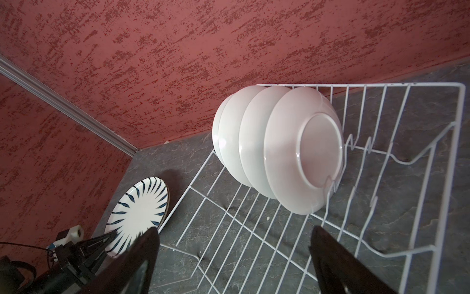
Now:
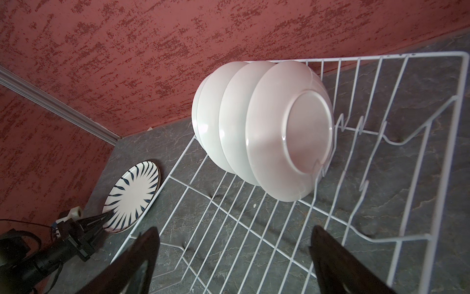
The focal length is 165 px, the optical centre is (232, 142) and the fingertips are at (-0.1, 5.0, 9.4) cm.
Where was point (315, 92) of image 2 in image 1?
[326, 115]
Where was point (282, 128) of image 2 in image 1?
[296, 145]
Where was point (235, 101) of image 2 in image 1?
[254, 120]
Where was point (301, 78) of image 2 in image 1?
[313, 102]
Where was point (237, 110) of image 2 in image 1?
[256, 128]
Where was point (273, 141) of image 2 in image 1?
[288, 157]
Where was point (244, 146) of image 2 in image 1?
[262, 161]
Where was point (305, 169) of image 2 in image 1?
[317, 184]
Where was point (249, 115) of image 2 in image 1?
[267, 133]
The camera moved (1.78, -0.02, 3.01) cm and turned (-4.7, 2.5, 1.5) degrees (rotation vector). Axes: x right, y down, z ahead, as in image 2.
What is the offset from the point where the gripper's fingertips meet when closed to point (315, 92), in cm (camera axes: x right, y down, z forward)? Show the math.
Match in image 1: (326, 115)
Lens distortion: small
Corrected for the turn = (326, 115) rotated by (4.7, -2.5, -1.5) degrees = (317, 99)
Parallax in y = 99 - 92 = 7 px, too small to triangulate
Depth by eye ≈ 23.8 cm
Right of the camera ≈ 12.0 cm
Down from the camera ≈ -6.8 cm
Offset = (right, down, depth) - fingertips = (12.0, -6.8, 23.8) - (-0.1, 5.0, 9.4) = (12.1, -11.8, 14.4) cm
If I closed now, would that point be between the fingertips? no
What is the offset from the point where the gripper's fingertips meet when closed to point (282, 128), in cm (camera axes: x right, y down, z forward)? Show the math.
Match in image 1: (296, 145)
Lens distortion: small
Corrected for the turn = (296, 145) rotated by (4.7, -2.5, -1.5) degrees = (288, 130)
Parallax in x = 288 - 282 = 6 px, too small to triangulate
Depth by eye ≈ 20.9 cm
Right of the camera = (x - centre x) × depth / focal length = (282 - 232) × 20.9 / 165 = 6.3 cm
Down from the camera = (y - centre y) × depth / focal length = (128 - 142) × 20.9 / 165 = -1.8 cm
Offset = (right, down, depth) - fingertips = (6.3, -1.8, 20.9) - (-0.1, 5.0, 9.4) = (6.4, -6.8, 11.5) cm
If I closed now, would that point be between the fingertips? no
